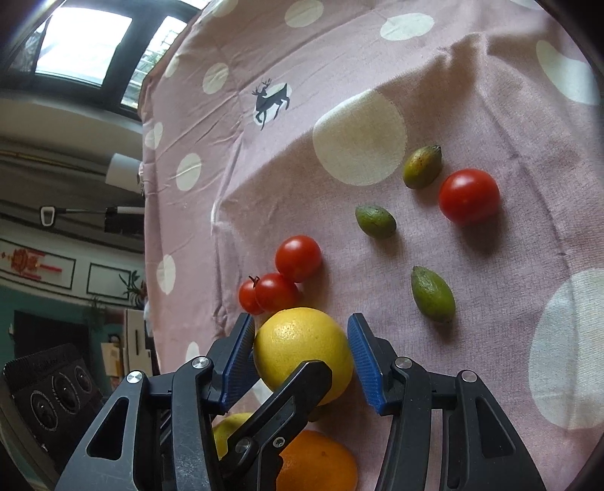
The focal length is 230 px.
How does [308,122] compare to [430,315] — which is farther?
[308,122]

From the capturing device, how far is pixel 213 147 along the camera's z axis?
317 millimetres

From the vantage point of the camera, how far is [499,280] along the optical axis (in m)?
0.077

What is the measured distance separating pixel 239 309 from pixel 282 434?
13.8cm

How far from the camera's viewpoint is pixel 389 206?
0.131 m

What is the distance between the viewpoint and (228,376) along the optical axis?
72mm

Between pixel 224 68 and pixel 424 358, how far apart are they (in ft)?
1.534

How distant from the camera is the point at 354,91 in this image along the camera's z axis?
155mm

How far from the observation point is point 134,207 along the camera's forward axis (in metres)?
1.033

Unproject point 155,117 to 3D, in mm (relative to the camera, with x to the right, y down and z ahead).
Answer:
(-328, -319, 381)

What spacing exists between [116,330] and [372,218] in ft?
7.335

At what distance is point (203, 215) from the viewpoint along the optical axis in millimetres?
314

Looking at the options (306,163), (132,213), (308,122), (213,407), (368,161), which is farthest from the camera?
(132,213)

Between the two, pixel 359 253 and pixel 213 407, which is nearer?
pixel 213 407

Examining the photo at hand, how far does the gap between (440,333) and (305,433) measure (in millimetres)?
94

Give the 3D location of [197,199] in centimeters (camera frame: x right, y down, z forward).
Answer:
(-15.8, -9.1, 32.7)

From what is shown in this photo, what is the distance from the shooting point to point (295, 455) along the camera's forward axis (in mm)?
90

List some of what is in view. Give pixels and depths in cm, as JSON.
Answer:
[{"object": "lemon", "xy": [302, 351], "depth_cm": 10.3}]
